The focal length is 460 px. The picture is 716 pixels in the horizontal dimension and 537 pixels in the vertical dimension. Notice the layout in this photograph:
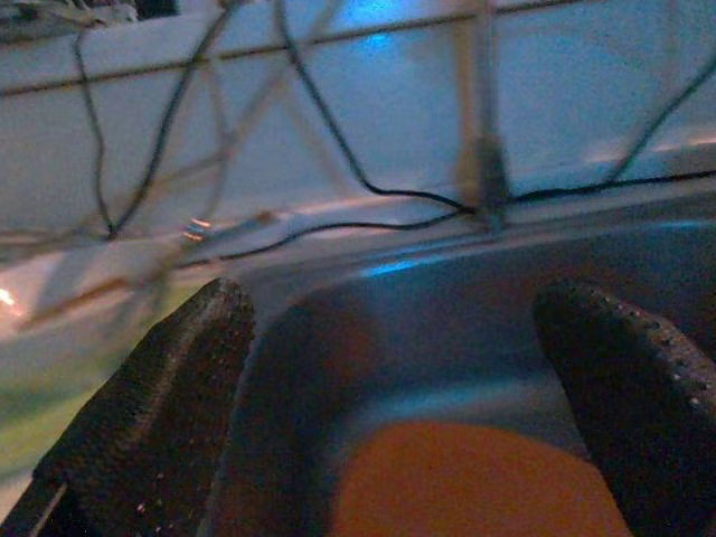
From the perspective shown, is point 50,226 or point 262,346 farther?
point 50,226

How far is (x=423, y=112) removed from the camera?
1.477 feet

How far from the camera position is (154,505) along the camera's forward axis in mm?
62

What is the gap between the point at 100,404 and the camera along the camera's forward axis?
6.4 centimetres

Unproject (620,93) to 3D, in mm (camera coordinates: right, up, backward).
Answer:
(270, 185, -471)

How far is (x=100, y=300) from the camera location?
0.298 meters

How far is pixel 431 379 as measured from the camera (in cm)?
45.6

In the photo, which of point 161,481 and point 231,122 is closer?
point 161,481

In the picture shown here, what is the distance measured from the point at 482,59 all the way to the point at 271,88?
193 mm

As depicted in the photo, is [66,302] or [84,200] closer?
[66,302]

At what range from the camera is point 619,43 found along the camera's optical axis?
1.473 feet

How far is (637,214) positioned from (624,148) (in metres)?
0.100

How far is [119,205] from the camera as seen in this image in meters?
0.449

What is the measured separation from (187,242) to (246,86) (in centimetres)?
17.2

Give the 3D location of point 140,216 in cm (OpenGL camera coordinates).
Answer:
(-22.6, 5.4, -46.1)

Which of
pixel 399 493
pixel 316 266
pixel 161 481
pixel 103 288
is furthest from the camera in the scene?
pixel 316 266

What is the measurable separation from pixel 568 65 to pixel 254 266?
0.376m

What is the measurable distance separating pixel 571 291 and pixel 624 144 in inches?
19.28

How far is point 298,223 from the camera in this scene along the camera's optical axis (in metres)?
0.488

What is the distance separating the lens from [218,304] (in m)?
0.086

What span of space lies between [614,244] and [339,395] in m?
0.295

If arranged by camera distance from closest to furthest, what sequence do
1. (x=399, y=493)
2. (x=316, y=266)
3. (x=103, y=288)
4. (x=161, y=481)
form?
(x=161, y=481) → (x=103, y=288) → (x=399, y=493) → (x=316, y=266)

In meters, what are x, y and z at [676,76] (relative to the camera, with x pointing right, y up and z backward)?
(0.326, 0.201, -0.467)
